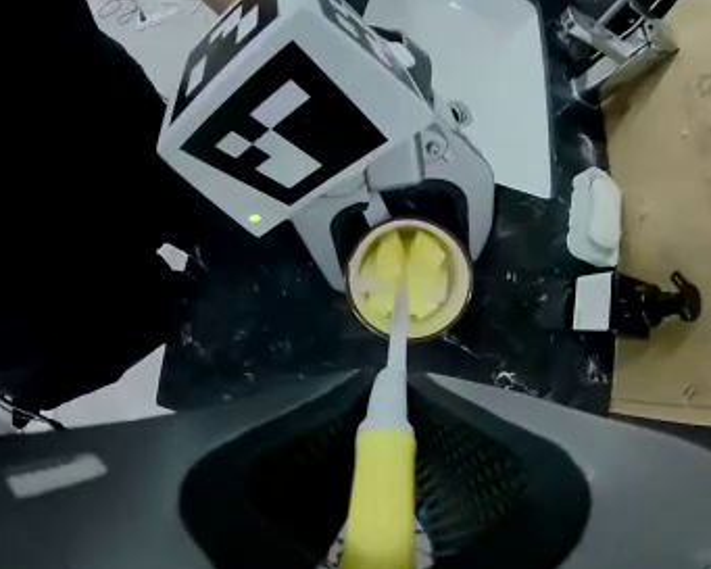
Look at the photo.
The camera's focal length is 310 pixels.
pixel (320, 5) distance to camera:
6.6 cm
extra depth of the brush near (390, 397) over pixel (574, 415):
3.9 cm
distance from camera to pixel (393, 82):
8.4 cm
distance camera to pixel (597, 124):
35.6 cm
